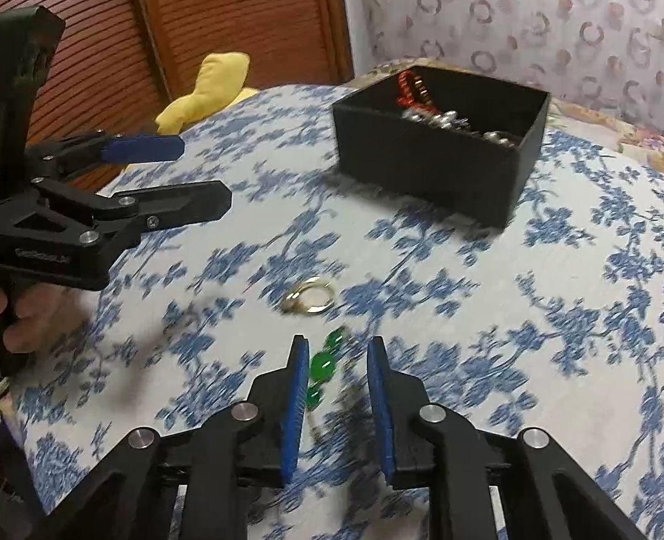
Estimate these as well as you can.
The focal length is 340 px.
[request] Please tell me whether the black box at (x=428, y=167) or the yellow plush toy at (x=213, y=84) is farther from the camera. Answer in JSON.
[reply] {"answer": "yellow plush toy"}
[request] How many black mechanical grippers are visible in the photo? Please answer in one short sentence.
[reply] There are two black mechanical grippers visible.
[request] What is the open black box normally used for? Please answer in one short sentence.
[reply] It is normally used for holding or storing small items.
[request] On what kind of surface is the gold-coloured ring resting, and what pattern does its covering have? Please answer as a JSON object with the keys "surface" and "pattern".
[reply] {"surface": "table covered with a cloth", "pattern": "blue floral on white"}
